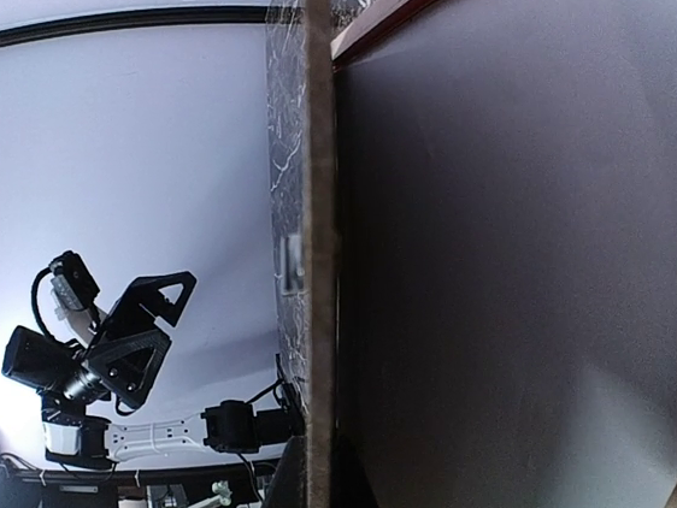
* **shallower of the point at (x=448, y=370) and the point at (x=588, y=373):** the point at (x=588, y=373)
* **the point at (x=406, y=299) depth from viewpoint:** 0.244 meters
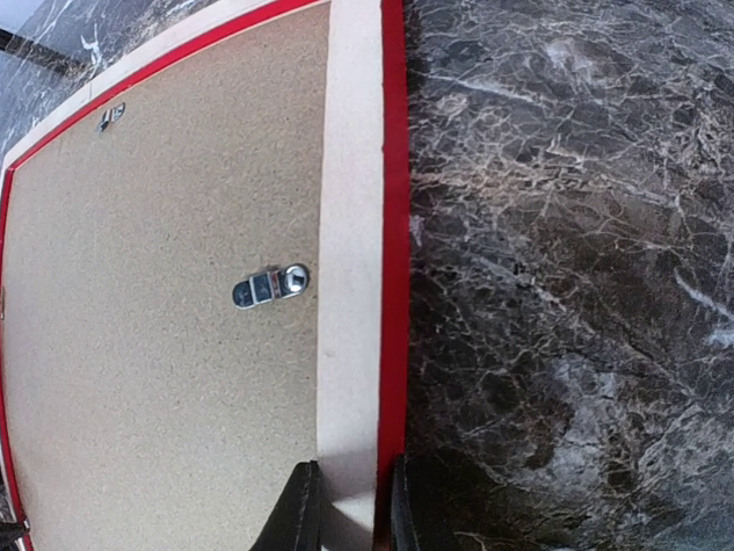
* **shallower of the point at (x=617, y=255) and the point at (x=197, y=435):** the point at (x=617, y=255)
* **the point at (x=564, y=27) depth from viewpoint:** 0.090 meters
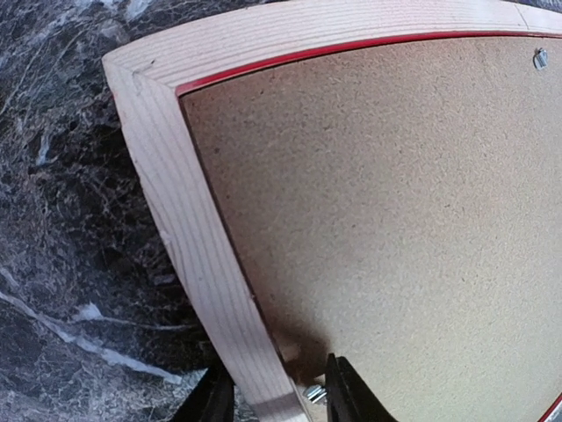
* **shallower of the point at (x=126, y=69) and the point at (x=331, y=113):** the point at (x=126, y=69)
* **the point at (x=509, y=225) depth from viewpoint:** 0.110 meters
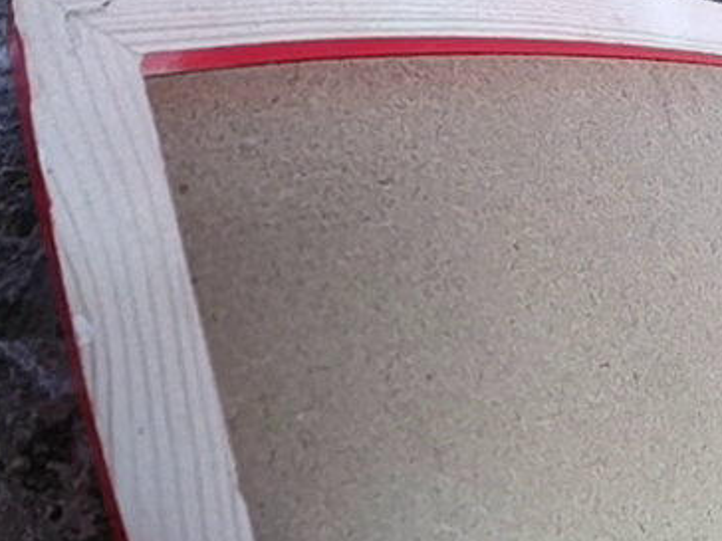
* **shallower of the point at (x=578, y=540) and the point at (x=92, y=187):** the point at (x=92, y=187)
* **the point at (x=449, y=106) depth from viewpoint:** 0.120 meters
